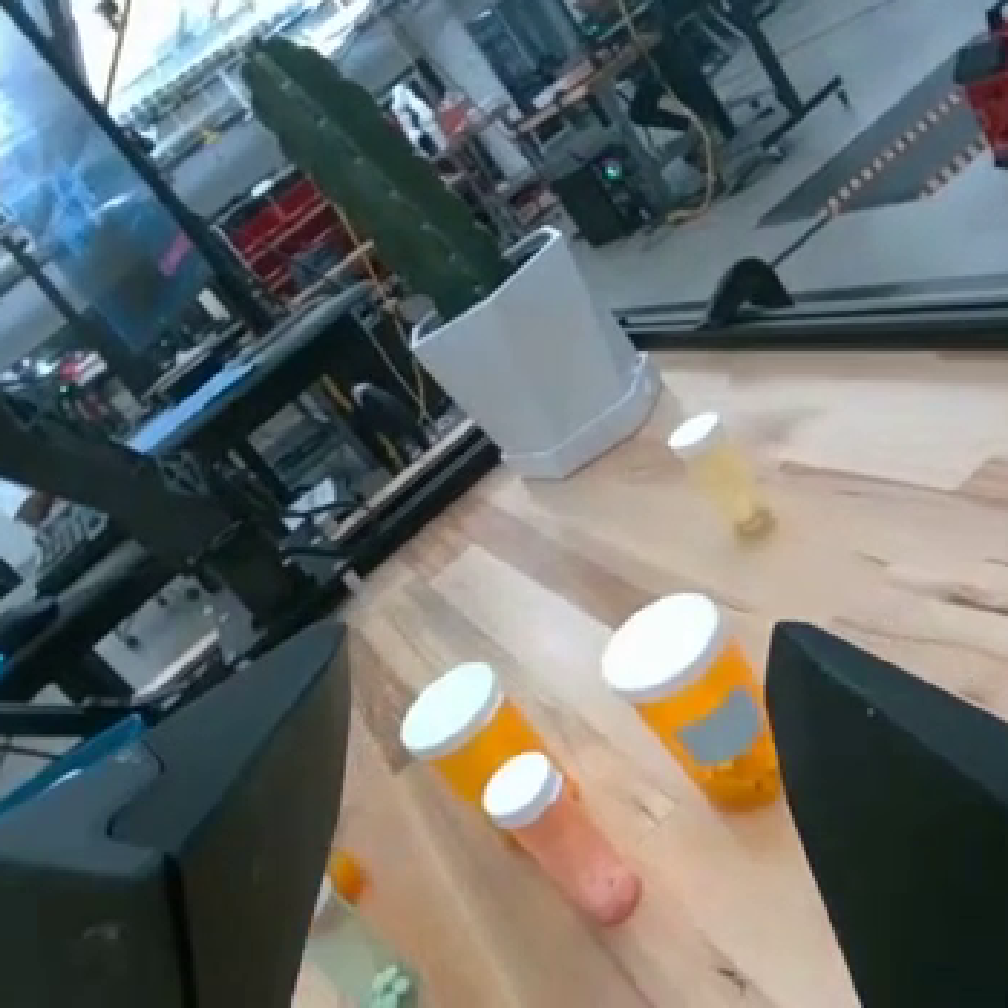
the depth move for the plant pot at (531, 358) to reach the bottle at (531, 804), relative to the camera, is closer
Vertical direction of the plant pot at (531, 358) from the bottle in the frame: up
